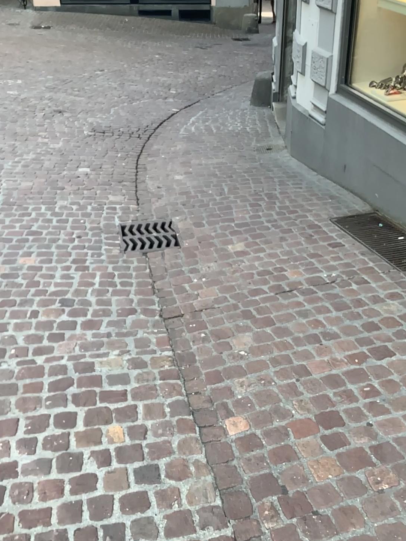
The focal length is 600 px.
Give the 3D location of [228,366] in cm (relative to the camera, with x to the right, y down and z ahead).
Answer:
(11, 42, 263)

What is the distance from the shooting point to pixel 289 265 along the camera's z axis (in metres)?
3.51

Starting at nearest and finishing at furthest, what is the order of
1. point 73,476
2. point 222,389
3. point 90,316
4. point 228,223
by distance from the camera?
1. point 73,476
2. point 222,389
3. point 90,316
4. point 228,223

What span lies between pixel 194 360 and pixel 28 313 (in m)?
0.93

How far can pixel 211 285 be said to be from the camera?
3.35 m

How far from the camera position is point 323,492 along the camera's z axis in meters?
1.96

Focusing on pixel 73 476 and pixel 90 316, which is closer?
pixel 73 476

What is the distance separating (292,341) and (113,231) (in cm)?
175

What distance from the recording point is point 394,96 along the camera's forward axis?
4.53m

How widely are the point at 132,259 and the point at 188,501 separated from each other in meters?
1.96

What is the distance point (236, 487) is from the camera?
78.9 inches

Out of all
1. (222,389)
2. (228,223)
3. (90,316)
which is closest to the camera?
(222,389)

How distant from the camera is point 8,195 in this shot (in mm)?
4599

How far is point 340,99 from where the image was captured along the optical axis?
4.49m

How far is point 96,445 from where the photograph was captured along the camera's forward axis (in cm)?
218

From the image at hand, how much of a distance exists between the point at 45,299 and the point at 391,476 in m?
1.95

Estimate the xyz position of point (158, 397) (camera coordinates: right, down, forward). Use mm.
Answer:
(-183, 517, 2451)

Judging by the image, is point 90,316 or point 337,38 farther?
point 337,38

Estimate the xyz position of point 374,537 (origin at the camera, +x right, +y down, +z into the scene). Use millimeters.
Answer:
(509, 796, 1789)

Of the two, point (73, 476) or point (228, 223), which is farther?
point (228, 223)

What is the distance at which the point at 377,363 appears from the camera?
256cm

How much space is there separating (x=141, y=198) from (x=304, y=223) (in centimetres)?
130

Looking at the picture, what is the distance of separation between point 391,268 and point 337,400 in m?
1.29
